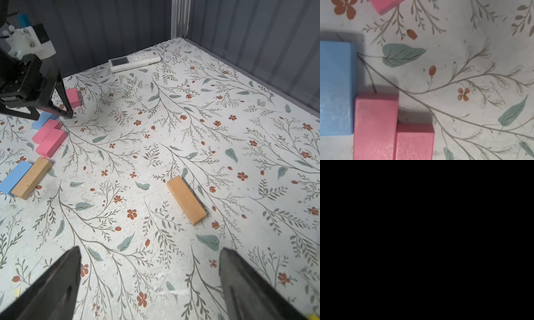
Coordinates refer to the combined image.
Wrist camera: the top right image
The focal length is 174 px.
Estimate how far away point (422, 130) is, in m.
0.134
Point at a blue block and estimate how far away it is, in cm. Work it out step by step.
Position in the image: (327, 86)
Edge pixels: (330, 41), (332, 135)
Span in the image = sqrt((332 - 330)^2 + (135 - 41)^2) = 94 px
True span ≈ 6.1 cm
Distance from the camera = focal length * true span / span in the image = 174 * 6.1 / 94 = 11.3 cm
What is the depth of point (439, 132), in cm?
15.0
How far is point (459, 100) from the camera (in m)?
0.148
